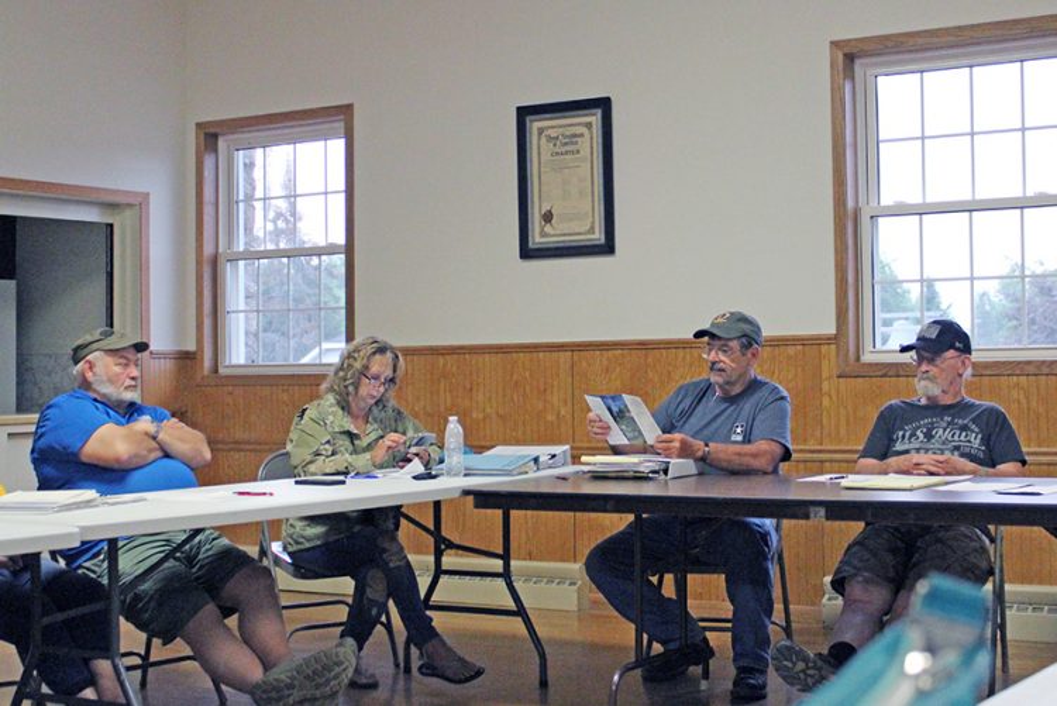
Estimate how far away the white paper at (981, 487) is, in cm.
321.7
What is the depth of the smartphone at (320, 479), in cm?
370.9
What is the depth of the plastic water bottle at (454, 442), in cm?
395.7
